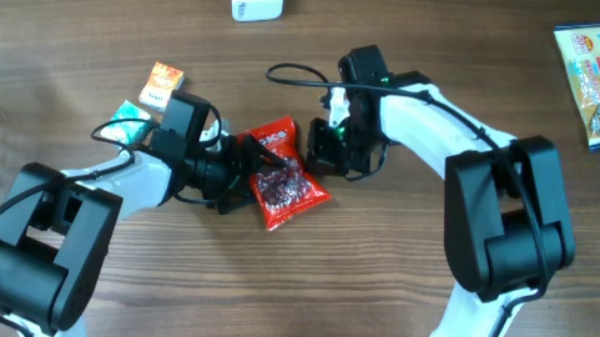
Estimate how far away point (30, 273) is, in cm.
47.8
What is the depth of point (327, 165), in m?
0.838
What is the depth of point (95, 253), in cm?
48.7
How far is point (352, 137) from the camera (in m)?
0.791
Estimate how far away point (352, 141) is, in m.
0.794
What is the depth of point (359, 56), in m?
0.763
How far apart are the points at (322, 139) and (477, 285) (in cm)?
37.9
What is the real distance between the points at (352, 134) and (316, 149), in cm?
5.6
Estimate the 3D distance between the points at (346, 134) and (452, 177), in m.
0.311
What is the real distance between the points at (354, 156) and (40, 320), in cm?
49.6
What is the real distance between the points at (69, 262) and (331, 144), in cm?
46.5
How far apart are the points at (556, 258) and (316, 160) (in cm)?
38.1
